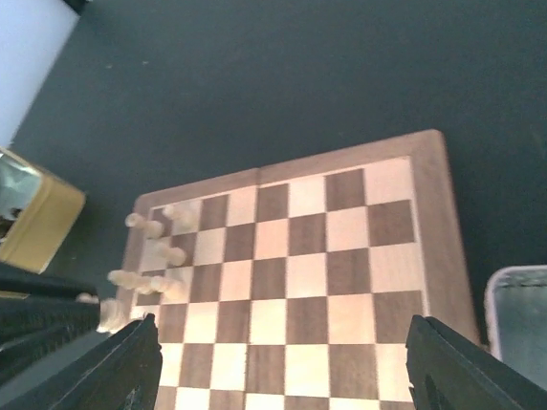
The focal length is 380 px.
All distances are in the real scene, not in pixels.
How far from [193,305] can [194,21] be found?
0.403 m

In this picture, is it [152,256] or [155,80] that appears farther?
[155,80]

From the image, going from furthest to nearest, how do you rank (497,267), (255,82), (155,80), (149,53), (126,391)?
(149,53), (155,80), (255,82), (497,267), (126,391)

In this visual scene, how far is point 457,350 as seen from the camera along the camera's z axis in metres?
0.070

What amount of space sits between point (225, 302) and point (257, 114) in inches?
7.73

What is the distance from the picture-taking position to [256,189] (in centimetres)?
31.1

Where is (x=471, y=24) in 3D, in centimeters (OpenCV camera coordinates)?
(16.6, -15.1, 31.1)

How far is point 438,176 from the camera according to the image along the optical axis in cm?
24.7

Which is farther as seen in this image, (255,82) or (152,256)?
(255,82)

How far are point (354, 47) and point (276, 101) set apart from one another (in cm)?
9.0

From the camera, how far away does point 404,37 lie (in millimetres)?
337

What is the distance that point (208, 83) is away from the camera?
441 mm

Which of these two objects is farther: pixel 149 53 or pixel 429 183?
pixel 149 53

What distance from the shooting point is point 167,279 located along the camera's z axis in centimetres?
29.8

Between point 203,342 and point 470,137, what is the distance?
249mm

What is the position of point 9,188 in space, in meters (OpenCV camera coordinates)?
(-0.385, -0.024, 0.538)

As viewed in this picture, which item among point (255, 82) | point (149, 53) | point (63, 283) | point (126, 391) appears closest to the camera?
point (126, 391)

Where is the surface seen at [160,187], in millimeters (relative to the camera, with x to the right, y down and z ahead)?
(-123, -19, 407)

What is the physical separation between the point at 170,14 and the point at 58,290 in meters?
0.488

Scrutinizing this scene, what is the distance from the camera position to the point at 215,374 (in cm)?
26.2

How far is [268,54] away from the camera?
414 mm

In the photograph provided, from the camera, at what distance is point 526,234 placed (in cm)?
23.2

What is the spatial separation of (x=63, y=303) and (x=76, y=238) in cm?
28.6
